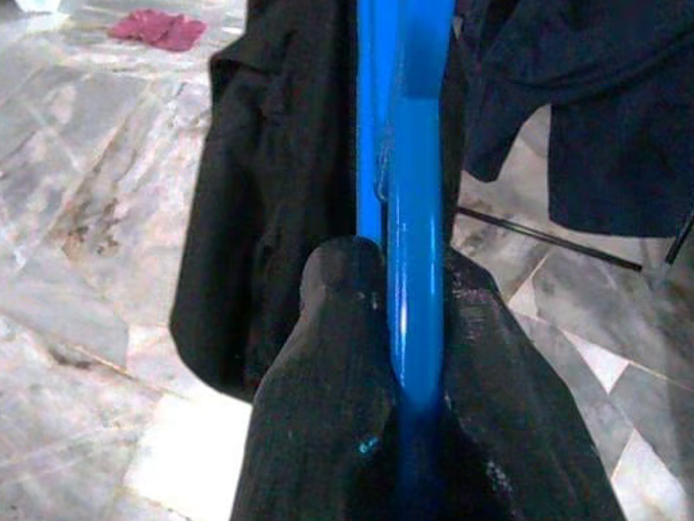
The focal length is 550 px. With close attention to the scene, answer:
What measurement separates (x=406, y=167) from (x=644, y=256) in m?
1.427

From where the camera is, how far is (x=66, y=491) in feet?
2.568

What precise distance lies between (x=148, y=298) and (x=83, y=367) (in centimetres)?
16.1

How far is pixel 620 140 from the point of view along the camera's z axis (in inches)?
24.86

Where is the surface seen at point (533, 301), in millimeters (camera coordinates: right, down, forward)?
(392, 85, 1156)

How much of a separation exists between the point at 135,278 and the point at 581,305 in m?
0.902

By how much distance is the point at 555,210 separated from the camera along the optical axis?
0.766 meters

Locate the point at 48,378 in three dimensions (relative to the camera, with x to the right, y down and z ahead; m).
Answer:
(-0.470, 0.185, 0.882)

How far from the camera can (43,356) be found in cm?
90.3

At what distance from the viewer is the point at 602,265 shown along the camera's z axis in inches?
49.79

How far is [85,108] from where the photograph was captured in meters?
1.353

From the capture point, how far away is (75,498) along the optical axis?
0.779 meters

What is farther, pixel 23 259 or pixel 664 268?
pixel 664 268

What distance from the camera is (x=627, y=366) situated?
1.075 metres

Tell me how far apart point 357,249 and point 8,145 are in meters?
1.378

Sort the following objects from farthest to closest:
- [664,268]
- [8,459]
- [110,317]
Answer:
[664,268]
[110,317]
[8,459]

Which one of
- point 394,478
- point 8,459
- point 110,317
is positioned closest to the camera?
point 394,478

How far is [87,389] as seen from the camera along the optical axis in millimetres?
880

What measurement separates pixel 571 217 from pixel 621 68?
22.2 centimetres

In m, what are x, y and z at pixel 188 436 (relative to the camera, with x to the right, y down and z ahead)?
(-0.241, 0.268, 0.858)

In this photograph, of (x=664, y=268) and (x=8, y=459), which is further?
(x=664, y=268)

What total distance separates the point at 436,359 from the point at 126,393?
0.918 m

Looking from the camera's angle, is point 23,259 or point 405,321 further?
point 23,259
